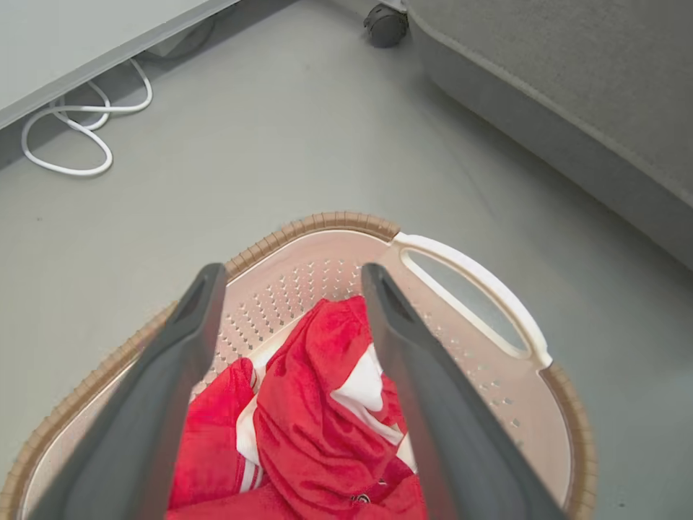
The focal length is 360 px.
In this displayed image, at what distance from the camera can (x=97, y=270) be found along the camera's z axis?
371 millimetres

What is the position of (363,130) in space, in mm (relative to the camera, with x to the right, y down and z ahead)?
(23, -179, 486)

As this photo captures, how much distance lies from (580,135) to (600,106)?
3.7 cm

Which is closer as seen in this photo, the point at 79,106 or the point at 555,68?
the point at 555,68

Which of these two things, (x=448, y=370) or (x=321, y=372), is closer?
(x=448, y=370)

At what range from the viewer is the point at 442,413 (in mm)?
58

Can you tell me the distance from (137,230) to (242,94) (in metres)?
0.251

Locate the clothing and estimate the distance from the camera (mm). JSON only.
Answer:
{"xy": [312, 404], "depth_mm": 245}

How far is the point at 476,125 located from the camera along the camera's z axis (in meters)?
0.504

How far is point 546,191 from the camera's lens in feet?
1.525

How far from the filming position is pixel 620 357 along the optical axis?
1.247ft

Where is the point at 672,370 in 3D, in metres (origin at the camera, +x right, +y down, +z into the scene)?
(0.324, 0.110, 0.378)

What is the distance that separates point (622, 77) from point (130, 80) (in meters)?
0.594

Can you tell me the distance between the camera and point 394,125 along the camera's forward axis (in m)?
0.495

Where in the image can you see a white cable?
(73,136)

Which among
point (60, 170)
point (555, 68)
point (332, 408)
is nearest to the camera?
point (332, 408)

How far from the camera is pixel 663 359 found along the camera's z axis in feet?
1.254

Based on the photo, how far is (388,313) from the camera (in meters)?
0.079

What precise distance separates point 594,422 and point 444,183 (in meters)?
0.292
